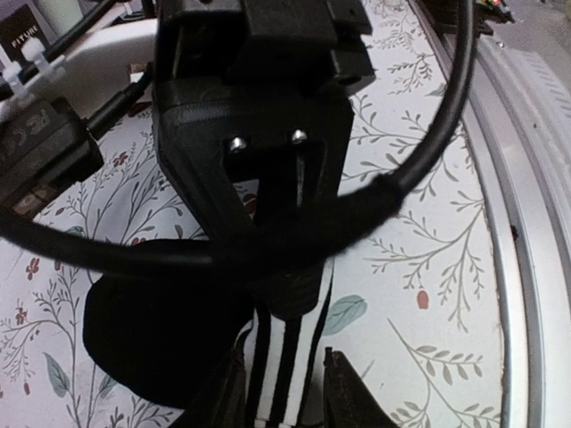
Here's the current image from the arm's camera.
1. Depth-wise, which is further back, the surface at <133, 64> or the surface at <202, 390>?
the surface at <133, 64>
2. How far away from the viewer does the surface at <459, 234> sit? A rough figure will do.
129 millimetres
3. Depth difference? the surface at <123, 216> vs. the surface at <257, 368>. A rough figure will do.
74 millimetres
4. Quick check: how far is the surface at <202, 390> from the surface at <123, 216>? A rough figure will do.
137 millimetres
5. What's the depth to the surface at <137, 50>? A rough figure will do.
83 millimetres
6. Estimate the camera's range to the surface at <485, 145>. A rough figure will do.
157 millimetres
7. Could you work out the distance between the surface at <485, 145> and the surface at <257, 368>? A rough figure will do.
175 millimetres
